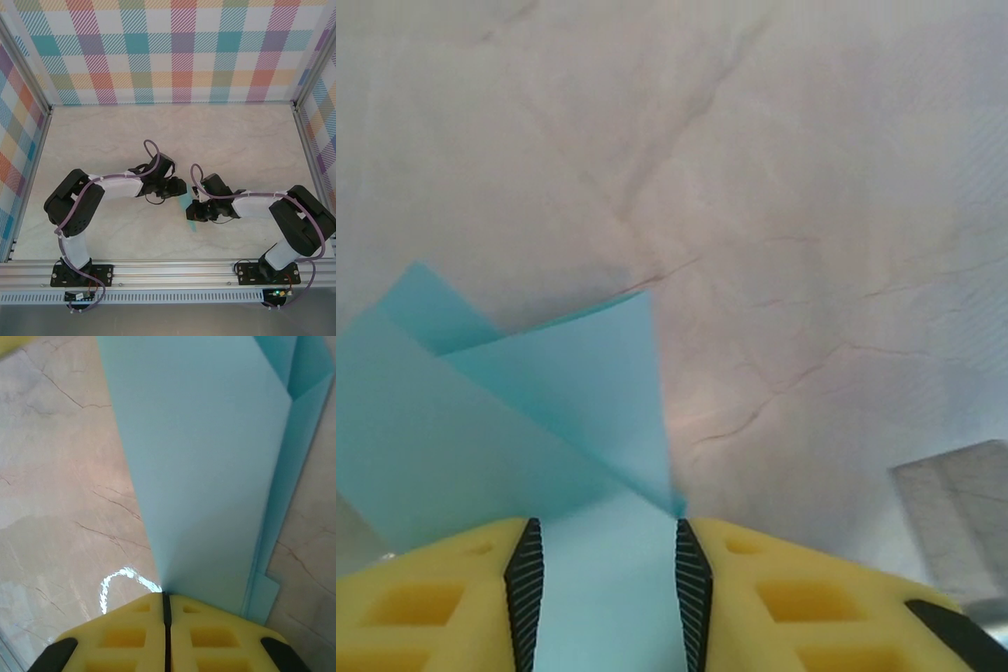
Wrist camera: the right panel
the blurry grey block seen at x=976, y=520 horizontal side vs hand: Right.
